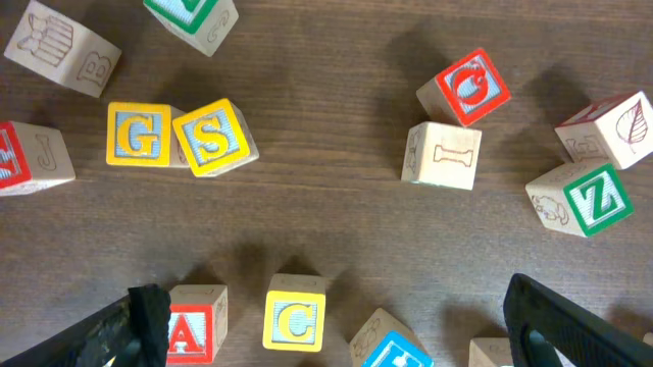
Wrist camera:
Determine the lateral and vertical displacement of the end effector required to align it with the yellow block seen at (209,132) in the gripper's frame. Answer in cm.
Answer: left: 5.7 / up: 2.4
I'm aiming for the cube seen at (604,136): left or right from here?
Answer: right
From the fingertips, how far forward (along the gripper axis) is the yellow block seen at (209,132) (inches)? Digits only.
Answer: 3.4
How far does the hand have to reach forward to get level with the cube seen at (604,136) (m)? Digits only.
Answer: 0.094
